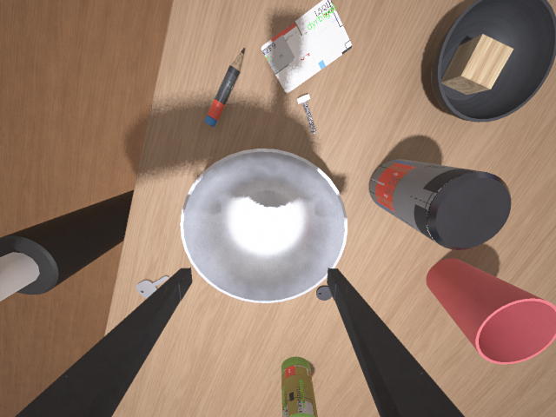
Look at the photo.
<question>Please tell me the depth of the key at (323, 293) as seen from the camera. Report lengths in metres. A rough figure will do. Number only.</question>
<answer>0.33</answer>
<question>Depth-wise, which is further back, the bolt at (307, 110) or the bottle at (297, 388)?</question>
<answer>bottle</answer>
<question>From this vantage point, how far off is the can at (443, 201) (metres)? A rough figure will do. Number only.</question>
<answer>0.17</answer>
<question>ok so the bowl at (263, 225) and the marker at (224, 90), which one is further away from the camera in this shot</question>
<answer>bowl</answer>
